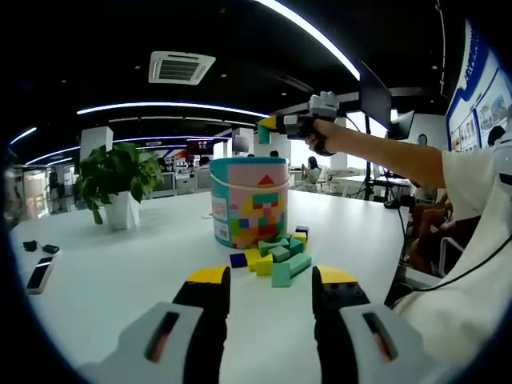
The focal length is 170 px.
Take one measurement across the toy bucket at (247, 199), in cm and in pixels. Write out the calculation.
Actual size ~ 17.6 cm
Edge pixels: (211, 204), (287, 200)
Apparent size = sqrt((287 - 211)**2 + (204 - 200)**2) = 76 px
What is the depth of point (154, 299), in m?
0.175
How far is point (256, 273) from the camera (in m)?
0.277
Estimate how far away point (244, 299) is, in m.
0.208
